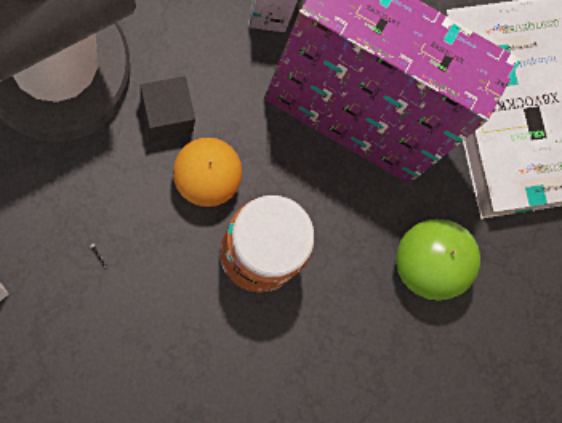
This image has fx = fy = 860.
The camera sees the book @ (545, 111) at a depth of 868 millimetres.
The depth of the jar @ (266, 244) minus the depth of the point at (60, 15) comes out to 110 millimetres.
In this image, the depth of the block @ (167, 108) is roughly 797 millimetres.
